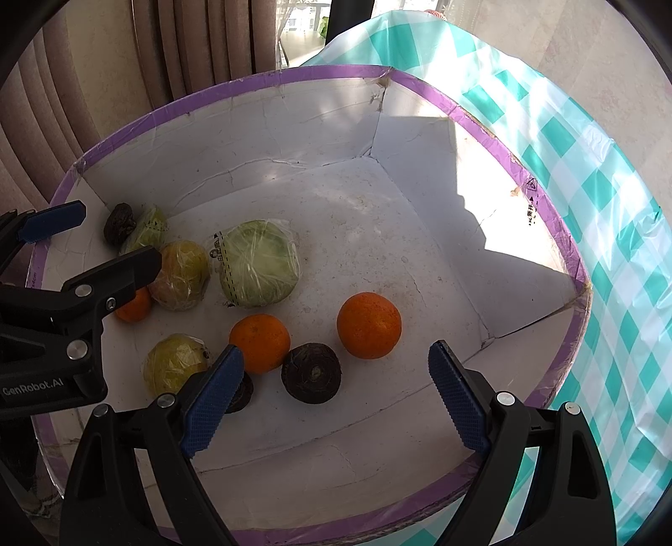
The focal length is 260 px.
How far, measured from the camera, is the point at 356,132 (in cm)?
24.4

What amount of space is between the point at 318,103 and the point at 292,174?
0.086m

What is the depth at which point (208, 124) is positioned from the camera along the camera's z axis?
0.567 ft

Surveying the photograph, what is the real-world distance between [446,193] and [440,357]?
16.6 cm

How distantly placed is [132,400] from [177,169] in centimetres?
20.8

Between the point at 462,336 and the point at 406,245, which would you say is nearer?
the point at 462,336

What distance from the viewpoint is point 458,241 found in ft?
0.699

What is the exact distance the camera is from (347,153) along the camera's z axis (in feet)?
0.879

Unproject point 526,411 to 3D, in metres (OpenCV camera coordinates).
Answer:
(0.059, 0.042, 0.057)

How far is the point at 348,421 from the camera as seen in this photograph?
168 mm

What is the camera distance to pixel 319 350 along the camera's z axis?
165 millimetres

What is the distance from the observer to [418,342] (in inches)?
7.77

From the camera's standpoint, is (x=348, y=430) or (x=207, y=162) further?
(x=207, y=162)

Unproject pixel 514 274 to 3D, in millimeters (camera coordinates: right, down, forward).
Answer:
(135, -3, 165)

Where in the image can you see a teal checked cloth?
(609, 210)

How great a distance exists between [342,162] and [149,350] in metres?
0.275

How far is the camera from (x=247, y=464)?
0.144 meters

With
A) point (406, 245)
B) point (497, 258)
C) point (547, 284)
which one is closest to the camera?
point (547, 284)
